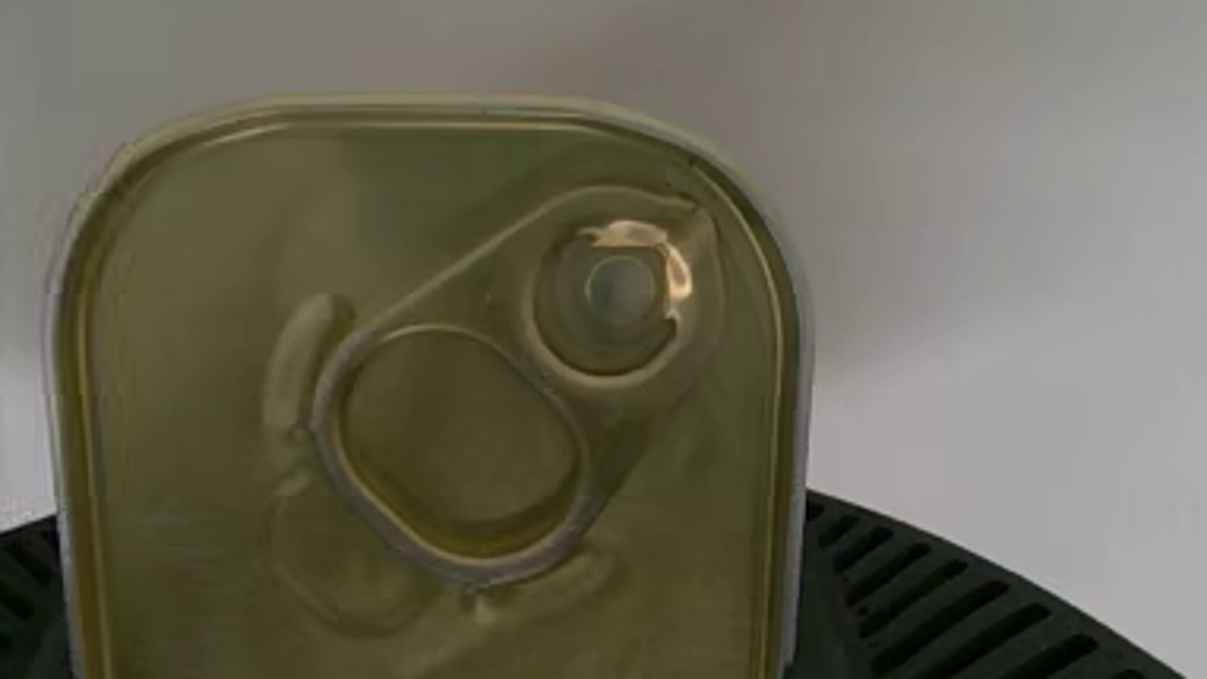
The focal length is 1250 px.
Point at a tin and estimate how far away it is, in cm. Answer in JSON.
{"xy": [431, 383], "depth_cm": 8.9}
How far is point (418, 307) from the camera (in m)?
0.088
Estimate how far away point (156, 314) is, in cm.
8.7
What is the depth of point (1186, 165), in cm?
16.1
